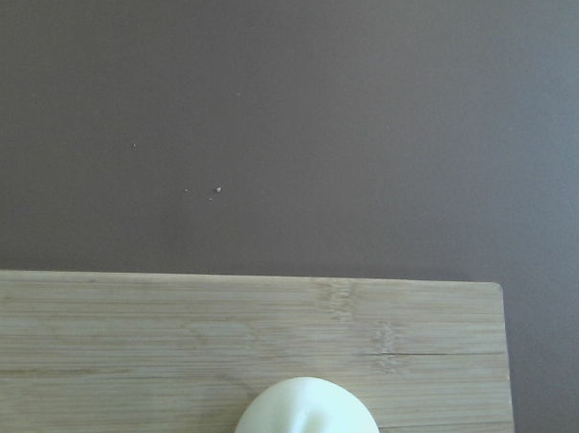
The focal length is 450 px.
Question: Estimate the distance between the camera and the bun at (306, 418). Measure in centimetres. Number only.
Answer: 16.4

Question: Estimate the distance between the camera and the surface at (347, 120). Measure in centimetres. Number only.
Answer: 24.4

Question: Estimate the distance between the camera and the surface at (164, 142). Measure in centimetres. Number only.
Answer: 22.1

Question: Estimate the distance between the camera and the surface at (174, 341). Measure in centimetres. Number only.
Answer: 18.7

